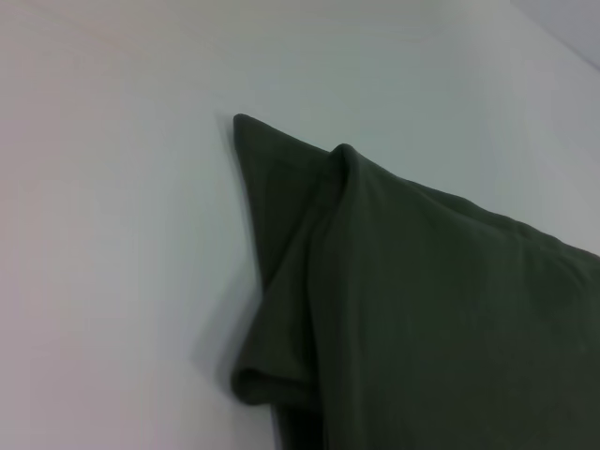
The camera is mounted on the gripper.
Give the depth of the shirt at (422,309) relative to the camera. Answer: The depth is 308 mm.
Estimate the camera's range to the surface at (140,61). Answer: 292 mm.
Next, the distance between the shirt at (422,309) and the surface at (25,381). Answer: approx 200 mm
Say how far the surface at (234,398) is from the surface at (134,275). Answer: About 60 mm.
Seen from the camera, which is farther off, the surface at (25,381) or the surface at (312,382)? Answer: The surface at (312,382) sits farther back.
